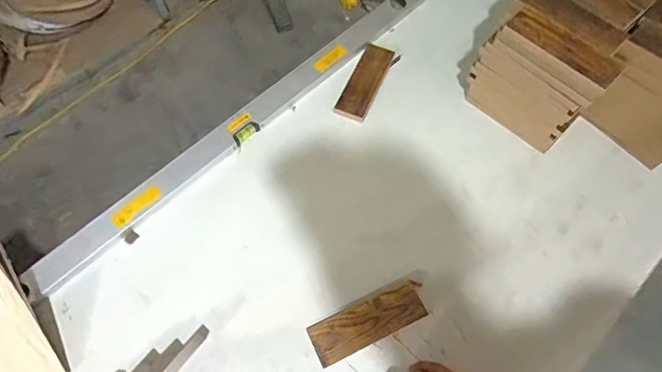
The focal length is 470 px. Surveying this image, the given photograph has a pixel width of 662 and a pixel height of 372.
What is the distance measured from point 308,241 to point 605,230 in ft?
1.656

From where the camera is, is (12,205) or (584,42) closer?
(584,42)

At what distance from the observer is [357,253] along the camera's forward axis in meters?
0.777

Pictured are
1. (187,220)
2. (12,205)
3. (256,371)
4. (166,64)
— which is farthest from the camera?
(166,64)

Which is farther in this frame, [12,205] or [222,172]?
[12,205]

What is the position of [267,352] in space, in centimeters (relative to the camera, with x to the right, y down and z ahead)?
(-9.4, 24.6, 69.7)

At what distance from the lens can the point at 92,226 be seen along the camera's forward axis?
2.500 feet

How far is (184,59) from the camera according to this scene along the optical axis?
1.963 metres

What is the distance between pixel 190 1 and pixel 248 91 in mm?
509

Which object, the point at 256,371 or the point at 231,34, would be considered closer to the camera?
the point at 256,371

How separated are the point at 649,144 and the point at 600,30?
0.262m

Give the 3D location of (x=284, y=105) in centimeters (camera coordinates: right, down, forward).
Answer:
(-8.7, -15.2, 88.5)

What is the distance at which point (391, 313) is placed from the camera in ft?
2.327

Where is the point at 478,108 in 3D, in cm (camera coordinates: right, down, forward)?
(27.7, -14.7, 88.6)

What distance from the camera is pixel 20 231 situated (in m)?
1.697

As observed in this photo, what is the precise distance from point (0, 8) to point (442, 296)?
2.104m

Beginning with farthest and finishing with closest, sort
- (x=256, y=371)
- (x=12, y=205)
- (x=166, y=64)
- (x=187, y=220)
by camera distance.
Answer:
(x=166, y=64) > (x=12, y=205) > (x=187, y=220) > (x=256, y=371)

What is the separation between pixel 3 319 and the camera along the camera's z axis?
2.129 feet

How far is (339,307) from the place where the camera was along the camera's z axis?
74.0 centimetres

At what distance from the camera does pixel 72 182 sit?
1787 mm

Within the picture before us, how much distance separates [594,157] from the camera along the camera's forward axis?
85.1 cm

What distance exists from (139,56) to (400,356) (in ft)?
5.503

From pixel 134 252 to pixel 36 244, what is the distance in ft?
3.938
